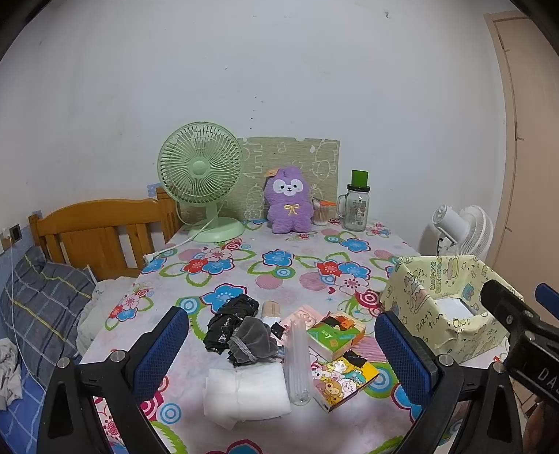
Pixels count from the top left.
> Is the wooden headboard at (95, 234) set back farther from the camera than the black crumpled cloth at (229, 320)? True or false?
true
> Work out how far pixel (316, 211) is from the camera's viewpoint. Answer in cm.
Approximately 72 cm.
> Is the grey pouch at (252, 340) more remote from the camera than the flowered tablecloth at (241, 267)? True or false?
false
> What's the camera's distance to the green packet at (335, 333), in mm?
267 mm.
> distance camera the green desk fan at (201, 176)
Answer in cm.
About 51 cm.
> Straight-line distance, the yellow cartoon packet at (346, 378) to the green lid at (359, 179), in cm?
~57 cm
